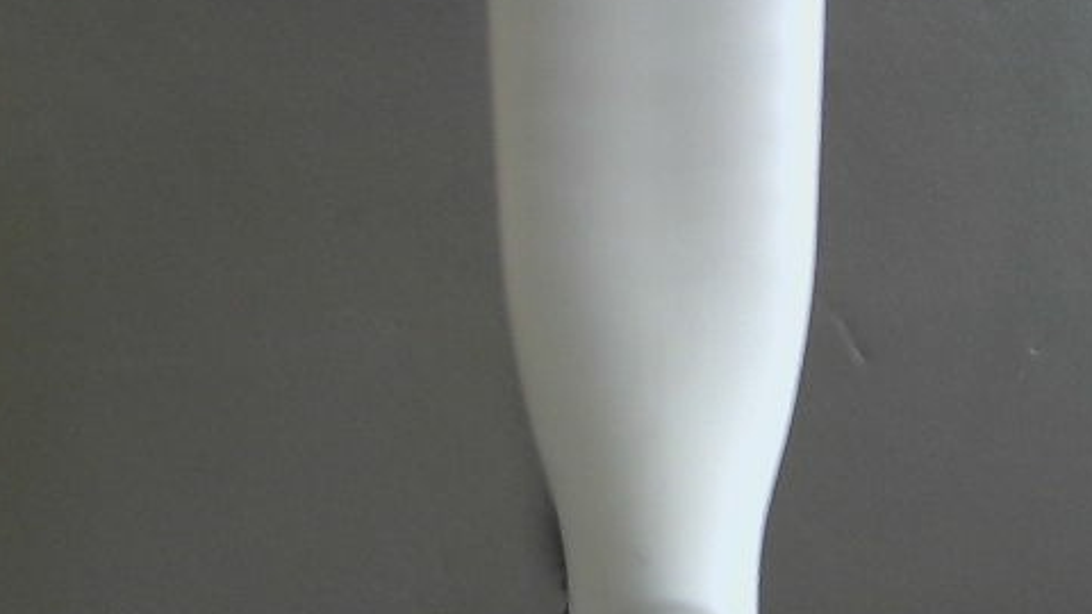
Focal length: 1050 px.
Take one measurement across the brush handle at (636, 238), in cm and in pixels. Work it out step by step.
True size ≈ 3.6 cm
Opposite edges: (501, 238), (813, 238)
Size in the image = 813 − 501 = 312 px
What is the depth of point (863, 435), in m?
0.279
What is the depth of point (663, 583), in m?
0.115
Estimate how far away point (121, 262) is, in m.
0.289
